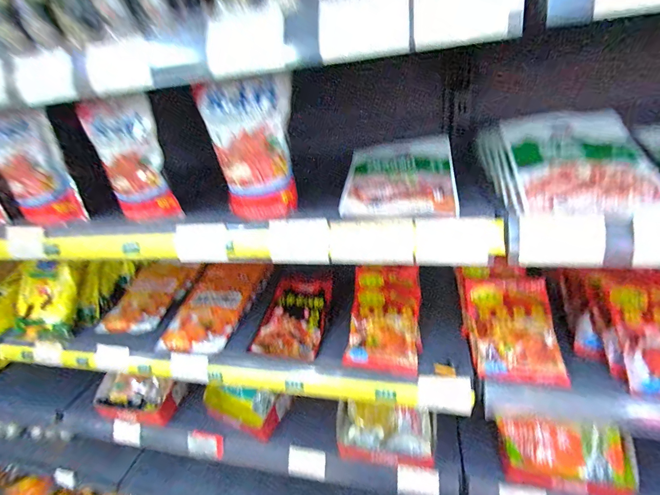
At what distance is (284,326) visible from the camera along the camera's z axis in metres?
0.554

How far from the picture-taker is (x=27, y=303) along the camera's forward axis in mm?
609

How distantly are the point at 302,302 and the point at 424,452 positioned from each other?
0.328 metres

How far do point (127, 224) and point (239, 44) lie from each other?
28.4 cm

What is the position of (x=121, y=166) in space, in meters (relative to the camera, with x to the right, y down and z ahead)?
(-0.264, -0.102, 0.407)

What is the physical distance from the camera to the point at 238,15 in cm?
29.2

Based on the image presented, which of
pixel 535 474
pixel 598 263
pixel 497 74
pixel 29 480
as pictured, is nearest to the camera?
pixel 598 263

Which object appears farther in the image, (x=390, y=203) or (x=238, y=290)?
(x=238, y=290)

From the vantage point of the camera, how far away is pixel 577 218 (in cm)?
30.7

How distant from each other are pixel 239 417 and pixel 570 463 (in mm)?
591

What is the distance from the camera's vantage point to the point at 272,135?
353 millimetres

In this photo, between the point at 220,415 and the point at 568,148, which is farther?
the point at 220,415

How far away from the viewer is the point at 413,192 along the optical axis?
1.178ft

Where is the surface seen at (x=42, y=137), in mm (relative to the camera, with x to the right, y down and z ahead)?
(-384, -147, 428)

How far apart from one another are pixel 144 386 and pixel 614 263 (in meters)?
0.851

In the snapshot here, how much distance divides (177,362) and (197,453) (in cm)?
24.1

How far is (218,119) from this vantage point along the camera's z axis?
0.362 meters

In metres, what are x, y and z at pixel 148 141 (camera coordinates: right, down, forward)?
(-0.222, -0.129, 0.391)

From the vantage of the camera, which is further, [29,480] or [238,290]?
[29,480]

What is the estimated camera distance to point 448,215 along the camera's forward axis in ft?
1.097

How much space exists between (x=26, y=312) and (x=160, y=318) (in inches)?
10.13

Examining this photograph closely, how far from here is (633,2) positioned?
0.219 meters

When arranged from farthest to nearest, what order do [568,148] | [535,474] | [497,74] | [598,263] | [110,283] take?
[110,283] → [535,474] → [497,74] → [568,148] → [598,263]
